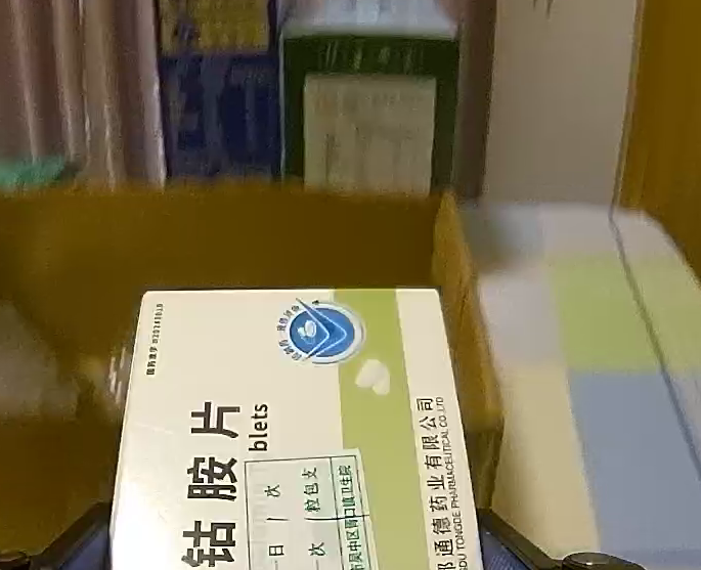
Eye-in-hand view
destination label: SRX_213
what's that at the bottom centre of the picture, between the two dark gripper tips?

it's a white medicine box with a green stripe and a round blue logo.

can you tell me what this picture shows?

a close view of a white and green box with chinese writing on it, in front of an open brown box on a surface with coloured squares, with more blurry items behind.

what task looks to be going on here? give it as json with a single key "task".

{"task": "moving a medicine box with a gripper, by an open brown box"}

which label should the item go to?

it should go to SRX_213.

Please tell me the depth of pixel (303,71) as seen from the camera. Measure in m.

Approx. 0.532 m.

